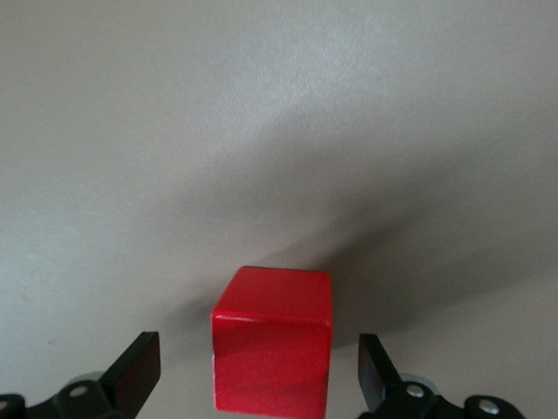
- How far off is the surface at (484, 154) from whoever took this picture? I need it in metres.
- 0.153 metres
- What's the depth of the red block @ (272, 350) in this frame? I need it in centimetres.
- 13.5 centimetres
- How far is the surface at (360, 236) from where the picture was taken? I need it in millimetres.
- 169 millimetres
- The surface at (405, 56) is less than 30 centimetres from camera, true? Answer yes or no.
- Yes
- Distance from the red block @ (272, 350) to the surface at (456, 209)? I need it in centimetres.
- 10.7 centimetres
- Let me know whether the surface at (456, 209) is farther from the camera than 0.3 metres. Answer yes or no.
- No
